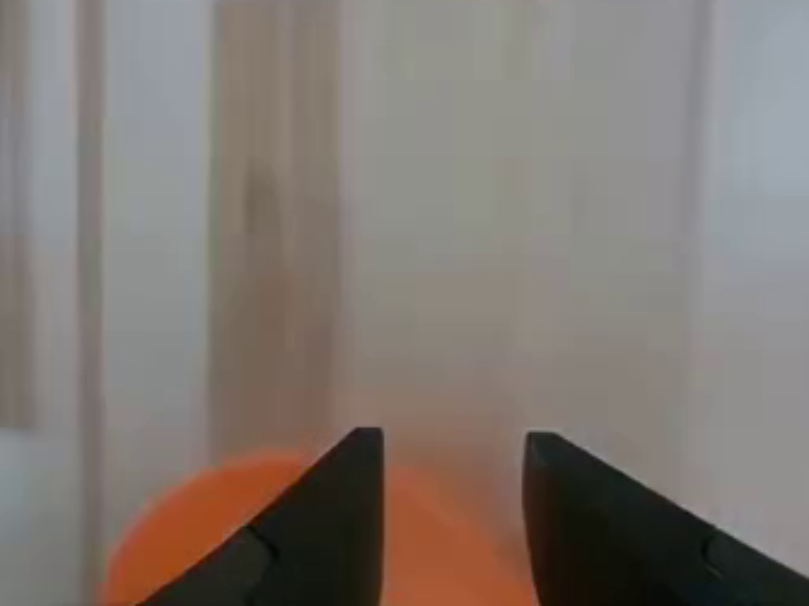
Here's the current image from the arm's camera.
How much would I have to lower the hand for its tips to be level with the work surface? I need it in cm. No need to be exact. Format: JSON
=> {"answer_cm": 11}
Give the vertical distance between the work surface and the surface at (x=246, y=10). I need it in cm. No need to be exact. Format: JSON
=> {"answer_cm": 0}
